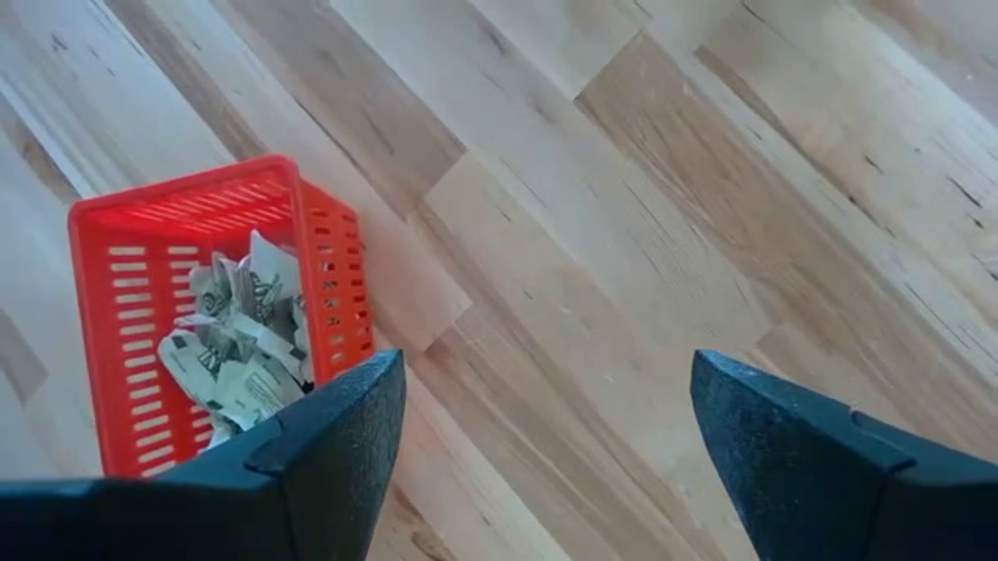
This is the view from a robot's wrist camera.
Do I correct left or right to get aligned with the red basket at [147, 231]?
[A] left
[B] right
[A] left
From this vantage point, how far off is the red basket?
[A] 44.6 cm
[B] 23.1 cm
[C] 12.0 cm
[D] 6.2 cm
[B] 23.1 cm
